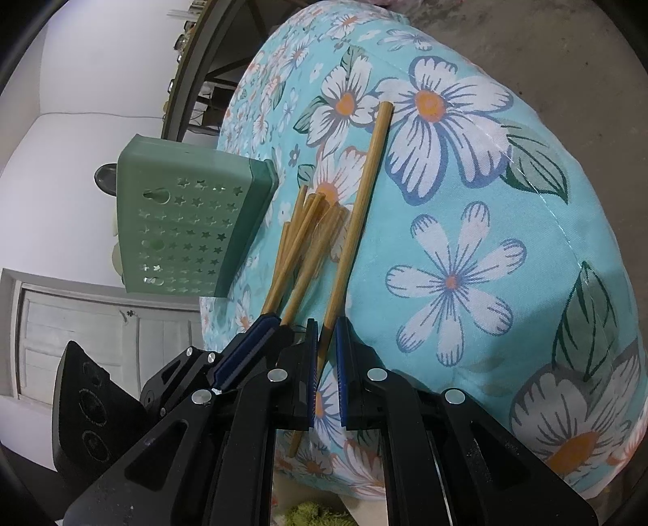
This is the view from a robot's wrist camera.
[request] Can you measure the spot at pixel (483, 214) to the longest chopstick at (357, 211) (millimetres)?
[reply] Straight line: 53 mm.
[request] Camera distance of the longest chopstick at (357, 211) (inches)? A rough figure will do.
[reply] About 4 in from the camera.
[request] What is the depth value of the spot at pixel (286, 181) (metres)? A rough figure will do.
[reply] 0.17 m from the camera.
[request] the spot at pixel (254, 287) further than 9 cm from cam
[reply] yes
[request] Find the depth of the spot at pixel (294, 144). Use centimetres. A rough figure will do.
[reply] Its depth is about 17 cm.
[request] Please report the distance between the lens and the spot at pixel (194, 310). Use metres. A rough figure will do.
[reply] 1.58 m, roughly.
